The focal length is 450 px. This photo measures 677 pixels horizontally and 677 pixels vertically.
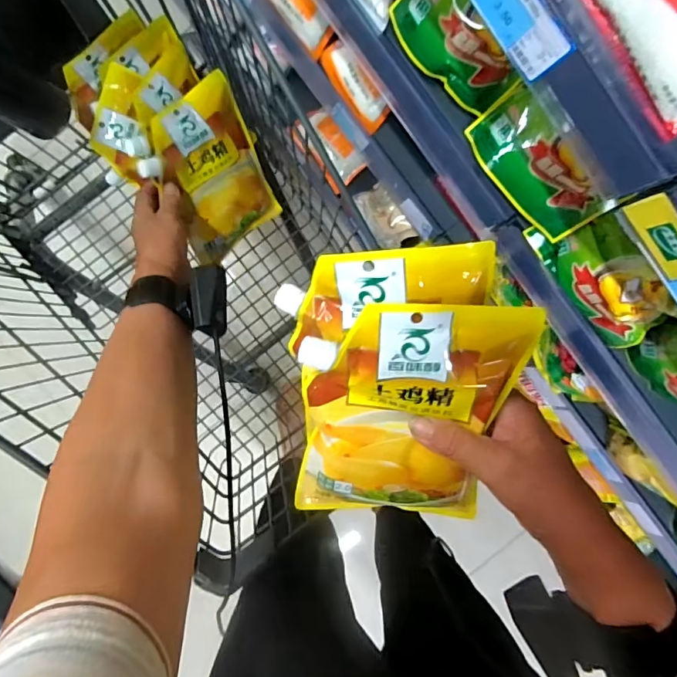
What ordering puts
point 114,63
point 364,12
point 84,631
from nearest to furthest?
point 84,631 → point 364,12 → point 114,63

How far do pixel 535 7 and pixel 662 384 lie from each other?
45.4cm

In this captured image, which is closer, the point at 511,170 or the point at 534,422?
the point at 534,422

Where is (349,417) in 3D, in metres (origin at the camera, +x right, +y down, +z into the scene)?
(0.008, 0.058, 0.341)

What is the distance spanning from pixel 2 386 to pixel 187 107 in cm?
36.5

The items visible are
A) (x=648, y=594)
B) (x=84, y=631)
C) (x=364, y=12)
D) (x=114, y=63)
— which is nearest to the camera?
(x=84, y=631)

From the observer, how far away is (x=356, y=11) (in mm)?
457

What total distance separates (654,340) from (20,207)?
88.2 cm

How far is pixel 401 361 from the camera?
29.8 cm

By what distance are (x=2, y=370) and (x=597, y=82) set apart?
590 mm

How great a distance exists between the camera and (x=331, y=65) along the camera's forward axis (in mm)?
647

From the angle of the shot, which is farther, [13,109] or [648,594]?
[13,109]

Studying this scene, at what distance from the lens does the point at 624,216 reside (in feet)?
1.12

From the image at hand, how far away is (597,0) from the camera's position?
256 millimetres

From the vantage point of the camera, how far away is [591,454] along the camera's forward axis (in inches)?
33.68

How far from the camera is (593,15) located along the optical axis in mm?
262

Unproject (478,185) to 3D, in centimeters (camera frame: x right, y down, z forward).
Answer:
(16.4, -18.1, 52.1)

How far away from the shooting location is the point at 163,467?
0.30m

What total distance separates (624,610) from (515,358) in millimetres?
160

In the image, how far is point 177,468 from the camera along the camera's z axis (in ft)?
1.00

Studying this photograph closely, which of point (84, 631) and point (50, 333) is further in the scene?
point (50, 333)

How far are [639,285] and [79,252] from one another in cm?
76.3

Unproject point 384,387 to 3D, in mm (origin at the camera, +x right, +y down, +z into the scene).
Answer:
(31, 33, 316)
